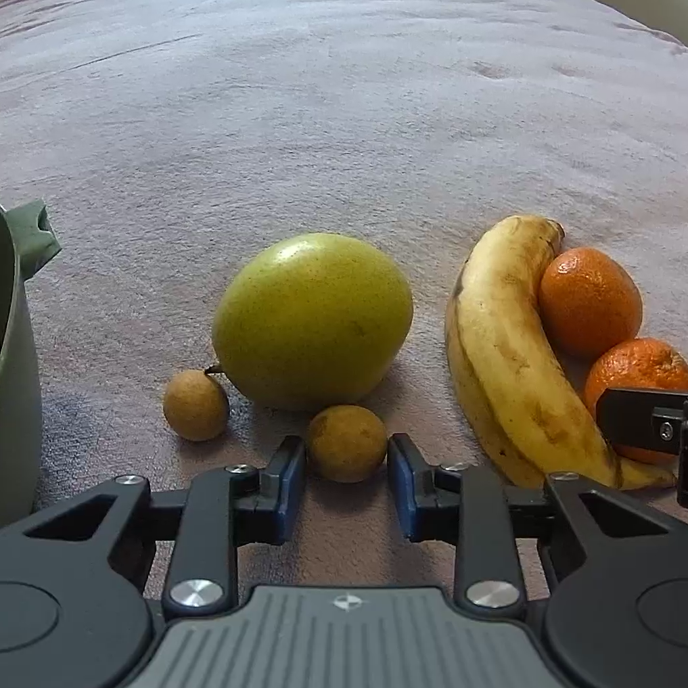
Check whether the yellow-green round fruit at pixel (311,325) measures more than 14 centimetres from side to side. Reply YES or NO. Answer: NO
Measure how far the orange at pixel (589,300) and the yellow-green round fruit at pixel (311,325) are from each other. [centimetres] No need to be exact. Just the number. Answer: 11
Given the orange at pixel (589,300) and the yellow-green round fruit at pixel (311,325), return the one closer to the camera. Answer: yellow-green round fruit
